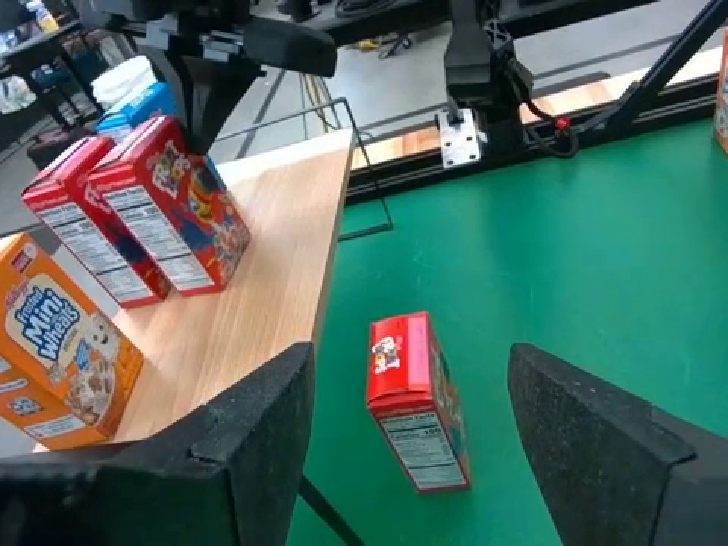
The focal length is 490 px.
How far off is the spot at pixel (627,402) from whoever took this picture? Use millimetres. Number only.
75
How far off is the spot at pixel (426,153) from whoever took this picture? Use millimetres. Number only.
715
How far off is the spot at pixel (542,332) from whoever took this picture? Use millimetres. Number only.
442
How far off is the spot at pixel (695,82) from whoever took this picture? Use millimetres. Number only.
615
